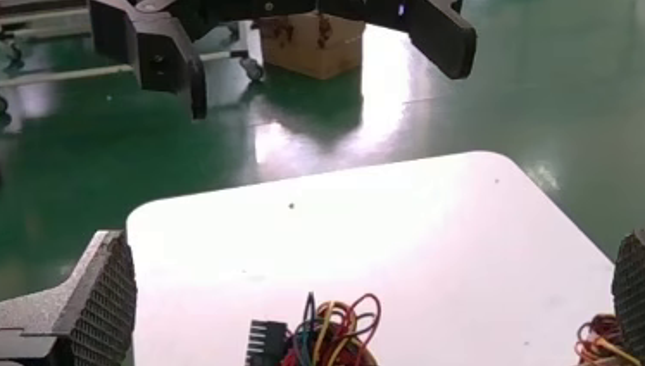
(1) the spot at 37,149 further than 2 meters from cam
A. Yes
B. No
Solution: A.
